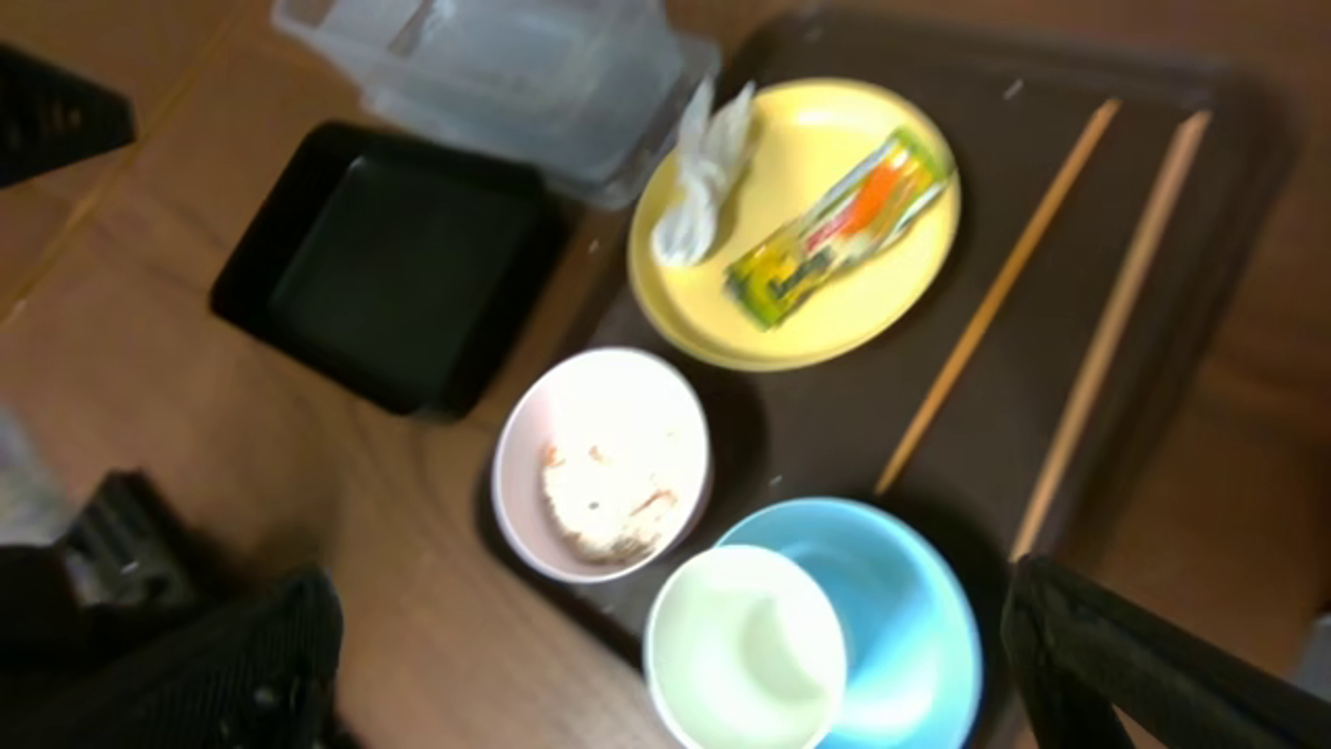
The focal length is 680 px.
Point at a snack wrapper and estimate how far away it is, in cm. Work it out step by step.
Pixel: (862, 215)
Endpoints: (744, 308), (933, 154)
Apparent size = sqrt((933 - 744)^2 + (308 - 154)^2) = 244 px
Real size ≈ 13.0 cm
Depth = focal length * real size / apparent size = 680 * 13.0 / 244 = 36.2 cm
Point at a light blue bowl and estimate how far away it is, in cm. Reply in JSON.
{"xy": [889, 583], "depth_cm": 30.1}
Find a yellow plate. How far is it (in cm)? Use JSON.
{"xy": [824, 121], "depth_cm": 40.5}
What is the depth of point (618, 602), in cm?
36.0
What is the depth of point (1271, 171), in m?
0.305
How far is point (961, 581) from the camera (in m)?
0.303
